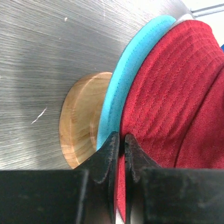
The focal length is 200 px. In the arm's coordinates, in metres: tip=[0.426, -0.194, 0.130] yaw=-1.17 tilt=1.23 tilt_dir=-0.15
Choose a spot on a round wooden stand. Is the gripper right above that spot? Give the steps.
Round wooden stand: at (81, 119)
Going straight down, the gripper lands at: (31, 133)
Error right in the picture ≈ 0.052 m
Error up in the picture ≈ 0.017 m
Picture right, in the arm's axes = (cos(yaw), sin(yaw)) = (cos(-1.17), sin(-1.17)) = (0.390, -0.921)
Picture up, in the arm's axes = (-sin(yaw), cos(yaw)) = (0.921, 0.390)
Move = error right × picture right + error up × picture up = 0.052 × (0.390, -0.921) + 0.017 × (0.921, 0.390) = (0.036, -0.041) m
New position = tip + move = (0.426, -0.194) + (0.036, -0.041) = (0.462, -0.235) m
Length of the move = √(0.036² + (-0.041)²) = 0.055 m
Lined up (within 0.02 m)? 0.055 ≥ 0.02, so no
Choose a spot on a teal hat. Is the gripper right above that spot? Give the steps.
Teal hat: at (126, 77)
Going straight down, the gripper lands at: (31, 133)
Error right in the picture ≈ 0.005 m
Error up in the picture ≈ 0.046 m
Picture right, in the arm's axes = (cos(yaw), sin(yaw)) = (cos(-1.17), sin(-1.17)) = (0.390, -0.921)
Picture up, in the arm's axes = (-sin(yaw), cos(yaw)) = (0.921, 0.390)
Move = error right × picture right + error up × picture up = 0.005 × (0.390, -0.921) + 0.046 × (0.921, 0.390) = (0.044, 0.013) m
New position = tip + move = (0.426, -0.194) + (0.044, 0.013) = (0.470, -0.181) m
Length of the move = √(0.044² + 0.013²) = 0.046 m
Lined up (within 0.02 m)? 0.046 ≥ 0.02, so no
